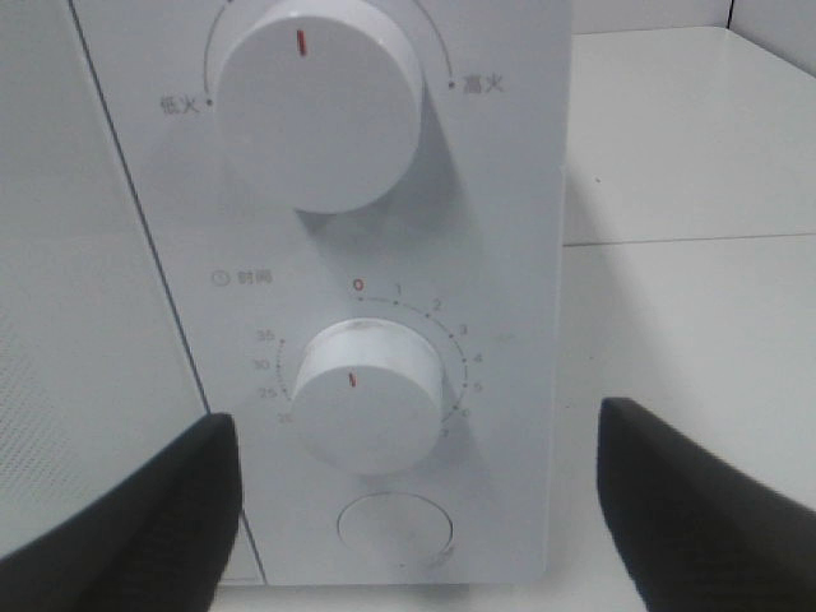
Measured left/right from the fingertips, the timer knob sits 8 mm to the left.
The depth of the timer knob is 143 mm.
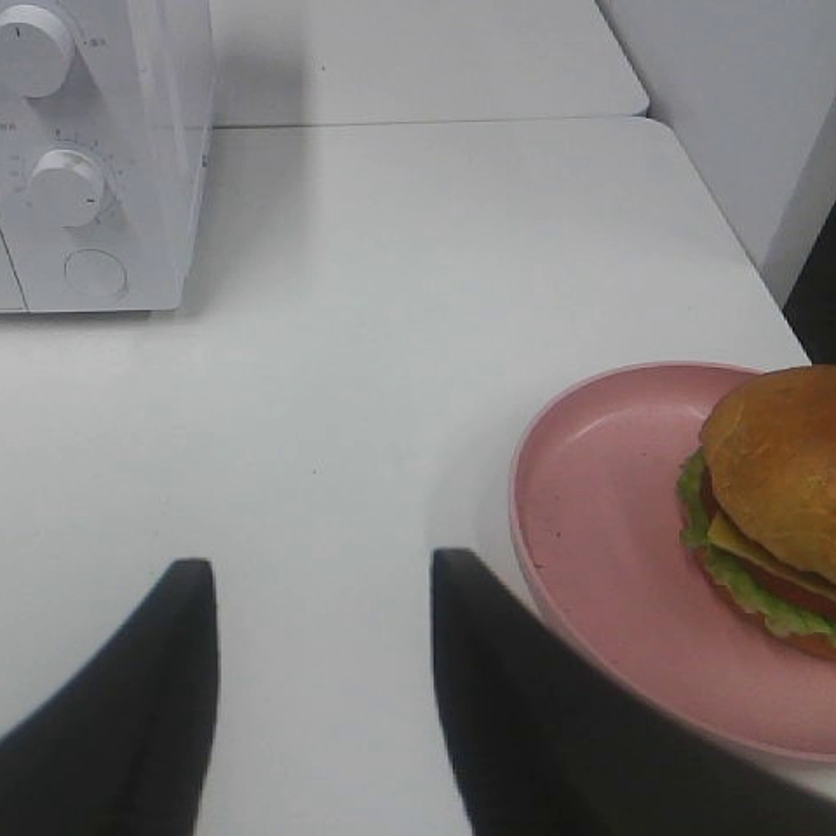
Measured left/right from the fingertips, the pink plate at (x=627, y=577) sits 148 mm to the right.
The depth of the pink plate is 397 mm.
